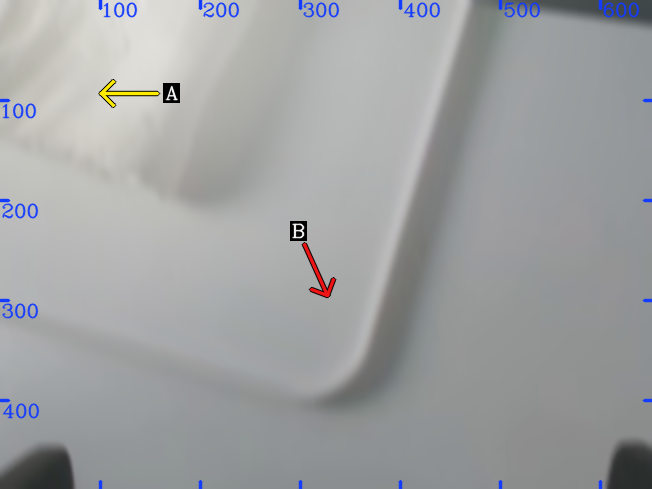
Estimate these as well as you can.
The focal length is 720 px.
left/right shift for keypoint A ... Left by 0.100 meters.
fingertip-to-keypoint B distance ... 0.234 meters.
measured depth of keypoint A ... 0.355 meters.
